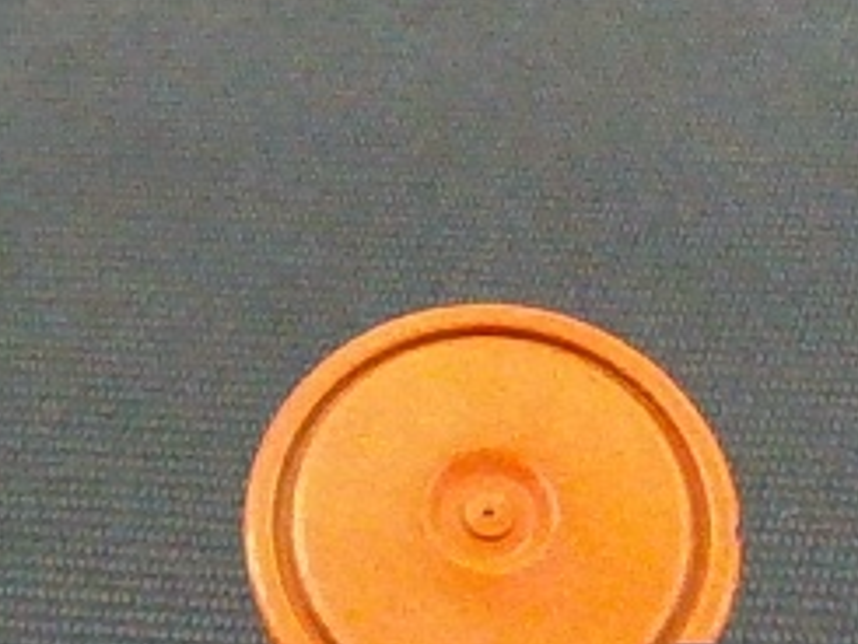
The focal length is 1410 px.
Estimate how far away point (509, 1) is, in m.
0.30
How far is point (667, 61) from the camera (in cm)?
28.4
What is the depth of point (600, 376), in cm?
13.3
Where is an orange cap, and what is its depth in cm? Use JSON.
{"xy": [495, 509], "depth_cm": 12.4}
